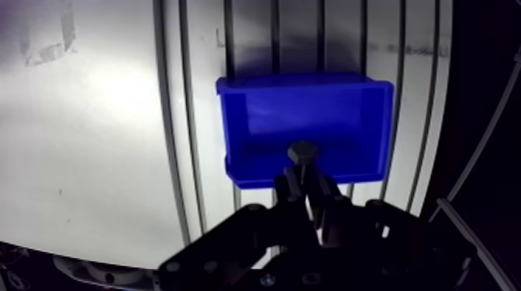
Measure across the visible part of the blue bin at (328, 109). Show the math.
True size ≈ 17.0 cm
Edge pixels: (224, 134), (391, 124)
Size in pixels = √((391 − 224)² + (134 − 124)²) = 167 px
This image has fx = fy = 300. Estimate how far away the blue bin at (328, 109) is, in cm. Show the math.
Depth = focal length × true size / size in pixels = 300 × 17.0 / 167 = 30.5 cm
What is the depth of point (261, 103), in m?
0.33
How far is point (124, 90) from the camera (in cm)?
31.9
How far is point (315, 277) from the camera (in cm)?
8.0
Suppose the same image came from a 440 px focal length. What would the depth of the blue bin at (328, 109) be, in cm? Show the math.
Depth = focal length × true size / size in pixels = 440 × 17.0 / 167 = 44.8 cm
